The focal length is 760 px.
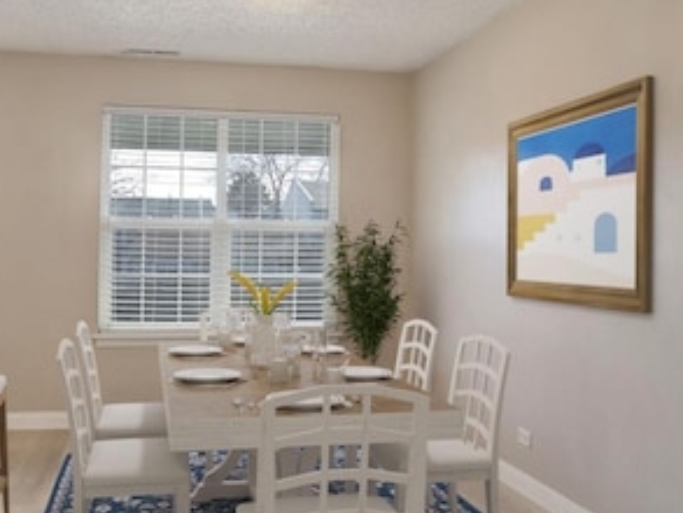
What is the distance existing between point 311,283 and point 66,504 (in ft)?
8.36

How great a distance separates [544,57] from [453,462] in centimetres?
215

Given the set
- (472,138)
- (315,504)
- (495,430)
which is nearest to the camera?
(315,504)

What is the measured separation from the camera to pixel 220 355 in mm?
3541

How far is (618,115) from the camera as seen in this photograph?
3.31 metres

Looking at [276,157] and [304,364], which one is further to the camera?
[276,157]

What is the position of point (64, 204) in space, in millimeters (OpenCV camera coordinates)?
(-1956, -369, 5250)

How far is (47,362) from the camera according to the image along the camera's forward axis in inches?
204

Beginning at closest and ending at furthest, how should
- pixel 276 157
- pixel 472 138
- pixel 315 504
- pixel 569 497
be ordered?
pixel 315 504 < pixel 569 497 < pixel 472 138 < pixel 276 157

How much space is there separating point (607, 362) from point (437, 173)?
7.47 feet

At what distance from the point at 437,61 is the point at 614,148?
2264mm

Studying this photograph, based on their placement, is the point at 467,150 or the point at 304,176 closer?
the point at 467,150

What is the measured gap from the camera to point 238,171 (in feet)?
18.3

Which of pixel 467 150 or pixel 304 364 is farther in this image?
pixel 467 150

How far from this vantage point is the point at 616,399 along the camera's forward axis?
332cm

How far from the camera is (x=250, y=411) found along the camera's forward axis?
2282 millimetres

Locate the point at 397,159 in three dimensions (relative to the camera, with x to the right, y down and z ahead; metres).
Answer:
(0.42, -0.74, 5.86)

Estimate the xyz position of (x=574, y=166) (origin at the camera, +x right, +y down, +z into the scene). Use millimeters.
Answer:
(1084, -421, 3627)

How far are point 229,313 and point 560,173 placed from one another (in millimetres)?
1845

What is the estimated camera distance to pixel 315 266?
575cm

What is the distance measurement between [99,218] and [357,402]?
3.46 meters

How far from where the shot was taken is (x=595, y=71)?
3.50 meters

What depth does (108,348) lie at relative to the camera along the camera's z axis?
17.4 feet
